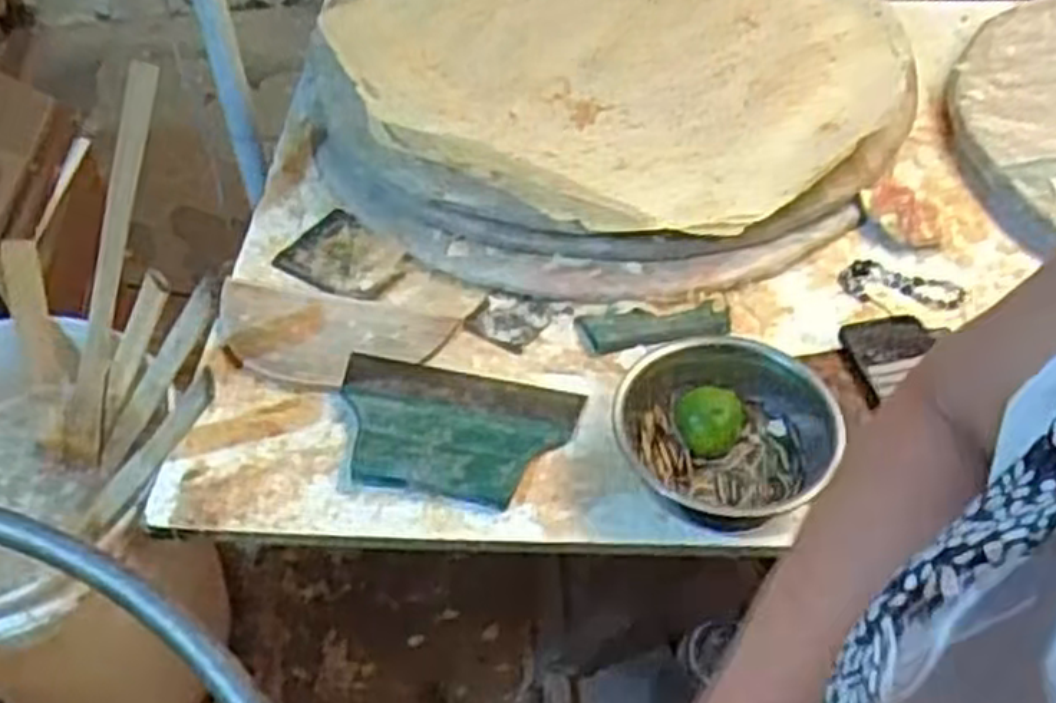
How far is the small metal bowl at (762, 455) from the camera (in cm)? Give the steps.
Edges: (613, 430), (846, 430)
Real span ≈ 17.8 cm
Span in pixels = 846 - 613 = 233 px
Focal length ≈ 1060 px
Depth = focal length · real span / span in pixels = 1060 · 17.8 / 233 = 81.0 cm
